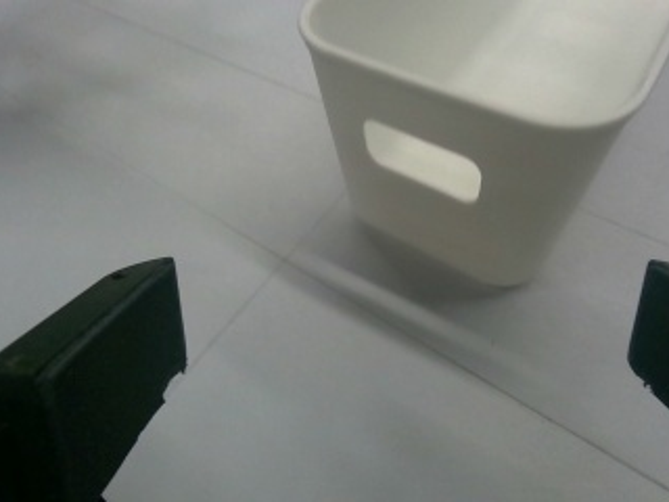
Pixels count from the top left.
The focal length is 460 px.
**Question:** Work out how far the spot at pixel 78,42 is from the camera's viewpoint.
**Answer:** ~327 mm

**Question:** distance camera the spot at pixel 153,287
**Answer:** ~80 mm

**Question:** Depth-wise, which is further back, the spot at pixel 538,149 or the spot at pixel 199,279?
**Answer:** the spot at pixel 199,279

